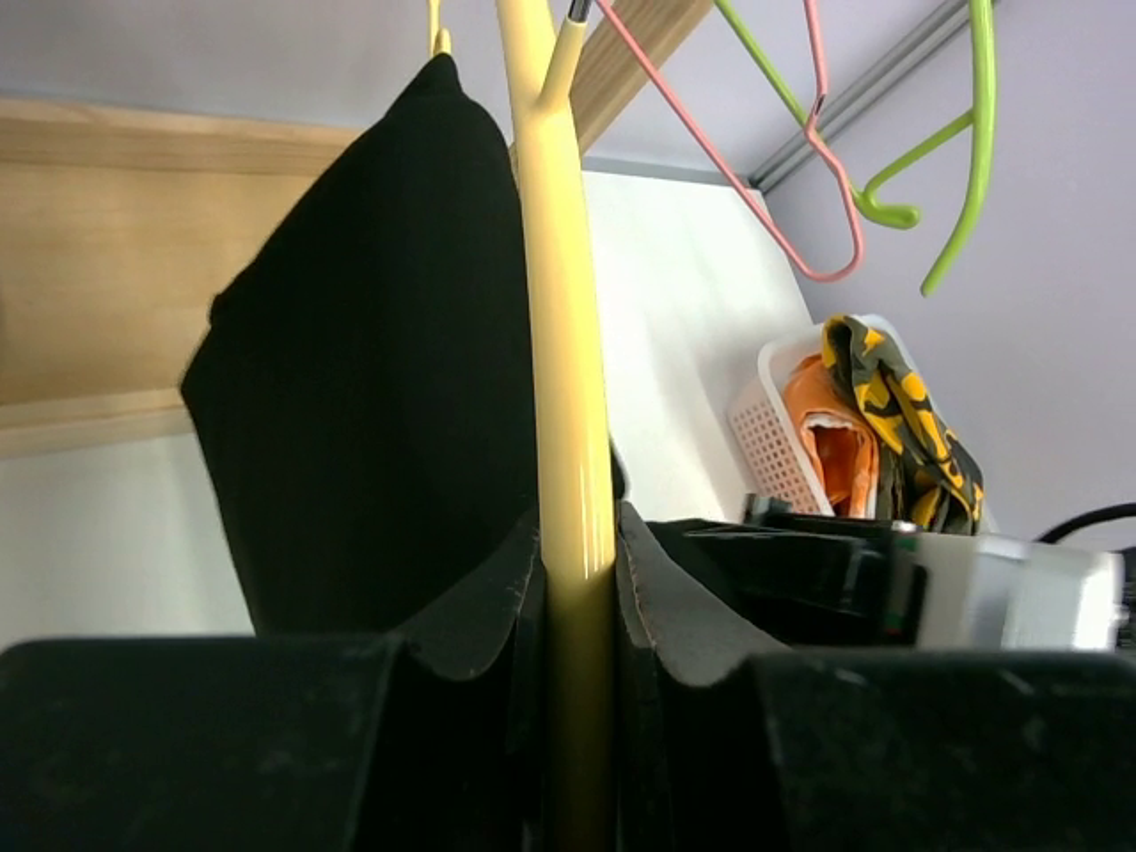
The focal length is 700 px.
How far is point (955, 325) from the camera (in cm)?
82.7
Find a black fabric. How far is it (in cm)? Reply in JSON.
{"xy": [357, 389], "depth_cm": 21.4}
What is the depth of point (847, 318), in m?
0.62
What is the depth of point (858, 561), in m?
0.20
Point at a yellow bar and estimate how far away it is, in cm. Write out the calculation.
Pixel: (577, 524)
Opposite edges: (537, 425), (606, 421)
Span in pixels = sqrt((606 - 537)**2 + (425 - 421)**2) = 69 px
Real span ~ 1.1 cm
Depth = focal length * real span / span in pixels = 700 * 1.1 / 69 = 11.2 cm
